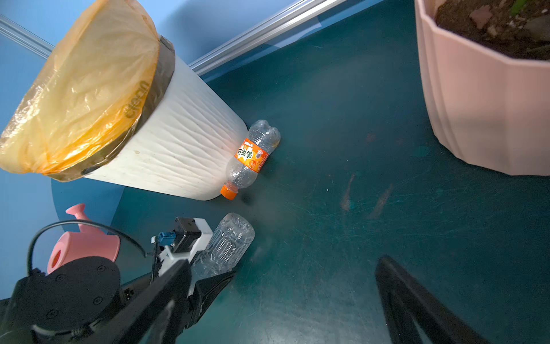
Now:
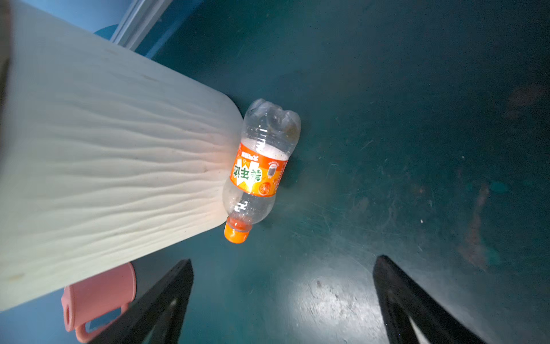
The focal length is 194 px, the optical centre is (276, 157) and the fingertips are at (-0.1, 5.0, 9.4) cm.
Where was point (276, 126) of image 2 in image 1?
[266, 132]
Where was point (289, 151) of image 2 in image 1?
[270, 149]
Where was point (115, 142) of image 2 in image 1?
[192, 113]
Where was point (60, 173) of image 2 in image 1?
[172, 115]
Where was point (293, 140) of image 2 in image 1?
[273, 144]
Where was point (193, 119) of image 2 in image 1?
[224, 120]
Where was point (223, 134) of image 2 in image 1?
[236, 135]
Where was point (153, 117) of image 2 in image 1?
[208, 110]
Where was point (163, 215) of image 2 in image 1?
[195, 161]
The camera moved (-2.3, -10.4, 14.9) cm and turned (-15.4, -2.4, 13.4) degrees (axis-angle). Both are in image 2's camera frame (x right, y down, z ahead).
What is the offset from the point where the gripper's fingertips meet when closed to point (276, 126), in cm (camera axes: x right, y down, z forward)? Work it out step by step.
In image 1: (266, 132)
Lens distortion: small
Corrected for the turn = (266, 132) rotated by (15.4, 2.4, -13.4) degrees = (261, 79)
Disparity in y = 79 - 126 = -47 px
Pixels from centre = 79 - 157 = -78 px
Depth = (focal length * move down - pixels from centre * move ahead) / disparity = (194 * (-10.4) - (-78) * 14.9) / (-47) = (-2017.6 - (-1162.2)) / (-47) = -855.4 / (-47) = 18.2 cm
Right of the camera: about 0.0 cm
Down from the camera: about -2.7 cm
From the fingertips = (right, down, depth) - fingertips = (0.0, -2.7, 18.2) - (-0.1, 5.0, 9.4) = (0.1, -7.7, 8.8) cm
Between the fingers? no
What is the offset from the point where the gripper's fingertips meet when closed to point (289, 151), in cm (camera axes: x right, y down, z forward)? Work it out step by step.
In image 1: (270, 149)
Lens distortion: small
Corrected for the turn = (270, 149) rotated by (15.4, 2.4, -13.4) degrees = (270, 96)
Disparity in y = 96 - 151 = -55 px
Pixels from centre = 96 - 157 = -61 px
Depth = (focal length * move down - pixels from centre * move ahead) / disparity = (194 * (-10.4) - (-61) * 14.9) / (-55) = (-2017.6 - (-908.9)) / (-55) = -1108.7 / (-55) = 20.2 cm
Right of the camera = (x - centre x) * depth / focal length = (289 - 276) * 20.2 / 194 = 1.4 cm
Down from the camera = (y - centre y) * depth / focal length = (151 - 157) * 20.2 / 194 = -0.6 cm
From the fingertips = (right, down, depth) - fingertips = (1.4, -0.6, 20.2) - (-0.1, 5.0, 9.4) = (1.5, -5.6, 10.8) cm
Between the fingers? no
